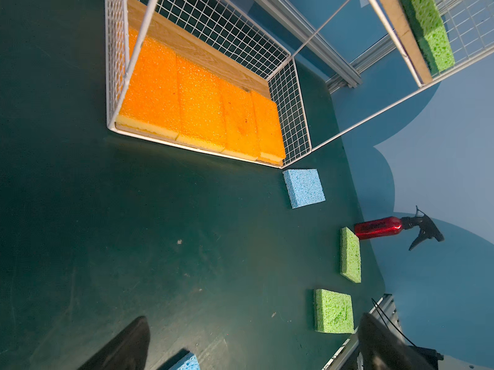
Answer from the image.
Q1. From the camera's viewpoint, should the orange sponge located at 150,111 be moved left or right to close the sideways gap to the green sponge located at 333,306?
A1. right

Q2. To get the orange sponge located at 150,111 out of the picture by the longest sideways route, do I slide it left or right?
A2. right

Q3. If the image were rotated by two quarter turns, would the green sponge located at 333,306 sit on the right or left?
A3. left

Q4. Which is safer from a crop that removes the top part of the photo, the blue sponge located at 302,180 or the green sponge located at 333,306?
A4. the green sponge

